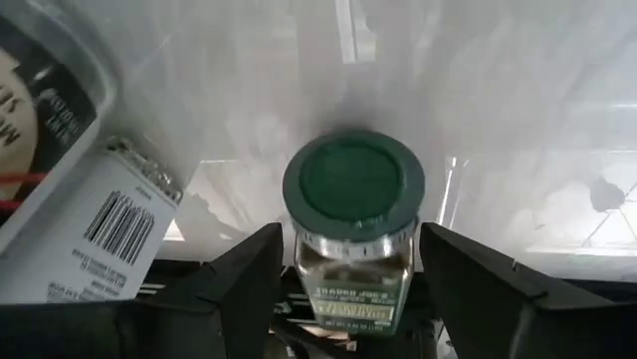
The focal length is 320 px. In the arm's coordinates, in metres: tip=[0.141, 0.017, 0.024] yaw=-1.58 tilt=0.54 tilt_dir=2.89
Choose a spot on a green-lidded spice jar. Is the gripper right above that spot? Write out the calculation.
Green-lidded spice jar: pixel (355, 224)
Going straight down, the gripper lands at: (355, 234)
Gap right in the image ≈ -0.001 m
Gap up in the image ≈ 0.019 m
Image right, in the arm's axes = (cos(yaw), sin(yaw)) = (cos(-1.58), sin(-1.58)) = (-0.009, -1.000)
Image up, in the arm's axes = (-sin(yaw), cos(yaw)) = (1.000, -0.009)
Move = gap right × image right + gap up × image up = -0.001 × (-0.009, -1.000) + 0.019 × (1.000, -0.009) = (0.019, 0.001) m
New position = tip + move = (0.141, 0.017) + (0.019, 0.001) = (0.160, 0.018) m
Length of the move = √(0.019² + 0.001²) = 0.019 m
Lined up (within 0.02 m)? 0.019 < 0.02, so yes
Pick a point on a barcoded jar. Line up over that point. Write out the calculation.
Barcoded jar: pixel (95, 229)
Going straight down, the gripper lands at: (355, 234)
Gap right in the image ≈ -0.096 m
Gap up in the image ≈ -0.008 m
Image right, in the arm's axes = (cos(yaw), sin(yaw)) = (cos(-1.58), sin(-1.58)) = (-0.009, -1.000)
Image up, in the arm's axes = (-sin(yaw), cos(yaw)) = (1.000, -0.009)
Move = gap right × image right + gap up × image up = -0.096 × (-0.009, -1.000) + (-0.008) × (1.000, -0.009) = (-0.007, 0.096) m
New position = tip + move = (0.141, 0.017) + (-0.007, 0.096) = (0.134, 0.113) m
Length of the move = √((-0.007)² + 0.096²) = 0.096 m
Lined up before moving (within 0.02 m)? 0.096 ≥ 0.02, so no
